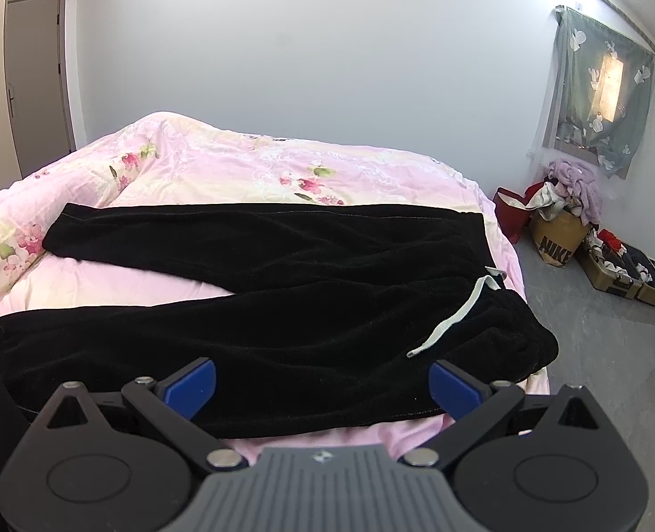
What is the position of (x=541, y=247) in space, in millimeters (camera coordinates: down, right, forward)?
(-138, 1372, 1828)

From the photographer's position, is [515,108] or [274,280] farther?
[515,108]

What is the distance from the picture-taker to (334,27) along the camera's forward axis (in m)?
1.641

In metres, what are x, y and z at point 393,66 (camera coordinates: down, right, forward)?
(-1.207, 0.393, 1.729)

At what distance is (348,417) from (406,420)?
0.182 ft

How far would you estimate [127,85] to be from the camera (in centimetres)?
202.0

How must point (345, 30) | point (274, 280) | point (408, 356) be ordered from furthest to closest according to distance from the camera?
point (345, 30), point (274, 280), point (408, 356)

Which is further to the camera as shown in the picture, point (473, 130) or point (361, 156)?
point (473, 130)

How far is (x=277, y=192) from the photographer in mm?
713

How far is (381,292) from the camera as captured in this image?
427 mm

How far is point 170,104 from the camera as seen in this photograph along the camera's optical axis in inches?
81.76

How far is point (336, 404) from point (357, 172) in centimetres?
63.0

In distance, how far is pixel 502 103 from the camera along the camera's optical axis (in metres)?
1.707

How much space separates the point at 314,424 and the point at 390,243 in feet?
1.128

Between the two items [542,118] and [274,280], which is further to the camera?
[542,118]

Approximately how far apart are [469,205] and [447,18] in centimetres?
160.2

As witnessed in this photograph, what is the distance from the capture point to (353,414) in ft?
0.918

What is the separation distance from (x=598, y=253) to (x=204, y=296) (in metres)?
2.221

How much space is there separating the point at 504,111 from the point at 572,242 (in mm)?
920

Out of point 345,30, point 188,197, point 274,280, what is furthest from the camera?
point 345,30

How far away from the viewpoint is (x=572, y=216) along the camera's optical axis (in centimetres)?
159.5

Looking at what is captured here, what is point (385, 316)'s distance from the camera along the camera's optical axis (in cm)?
39.4

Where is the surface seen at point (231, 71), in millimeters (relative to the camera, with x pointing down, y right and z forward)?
(-1312, -634, 1894)
